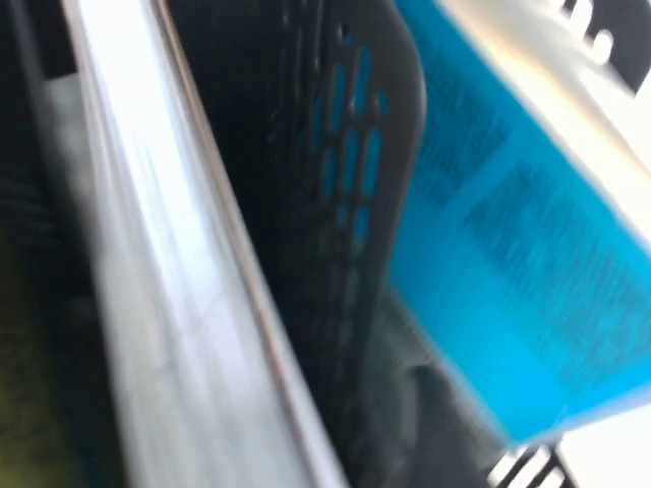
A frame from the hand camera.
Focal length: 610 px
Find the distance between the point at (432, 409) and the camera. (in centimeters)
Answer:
9.2
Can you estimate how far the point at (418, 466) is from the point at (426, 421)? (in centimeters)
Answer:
1.2
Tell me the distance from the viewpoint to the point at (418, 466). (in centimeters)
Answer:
7.6
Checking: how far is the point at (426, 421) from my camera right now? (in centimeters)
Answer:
8.7
